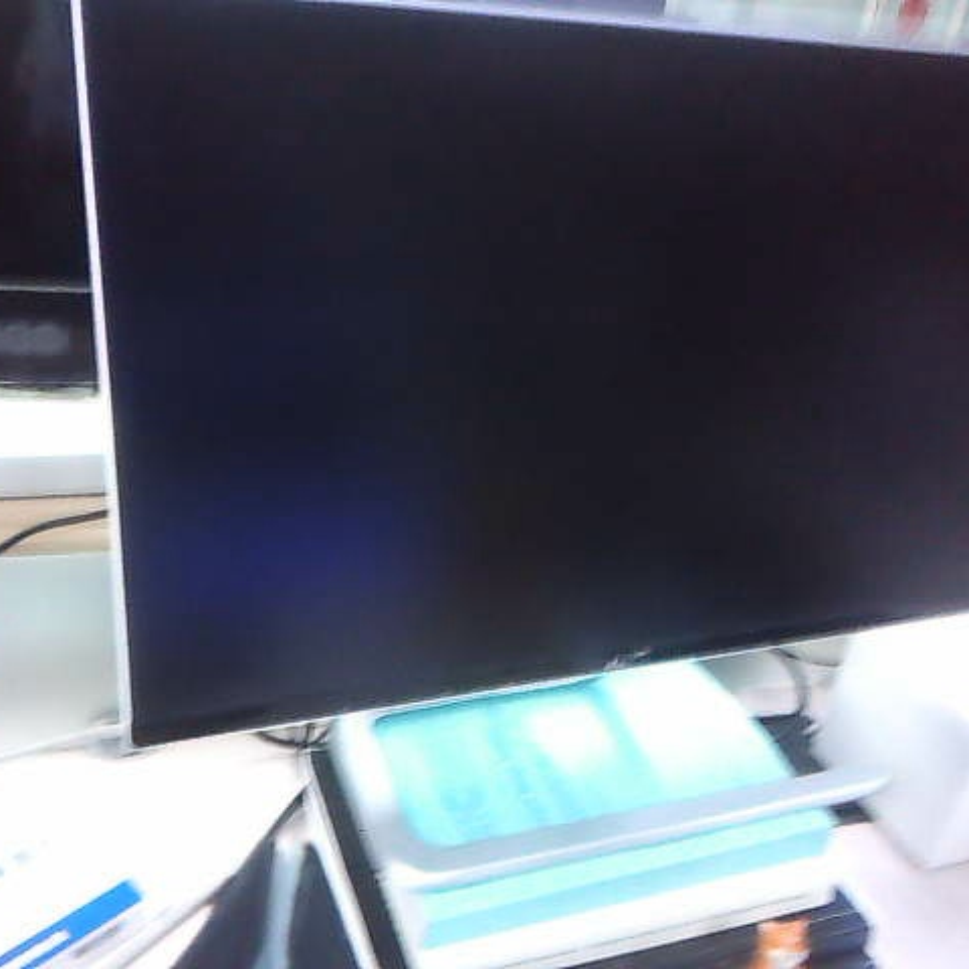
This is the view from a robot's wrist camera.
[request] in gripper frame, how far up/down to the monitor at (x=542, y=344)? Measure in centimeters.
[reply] 5.7 down
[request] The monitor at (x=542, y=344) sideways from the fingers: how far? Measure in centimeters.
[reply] 7.7 right
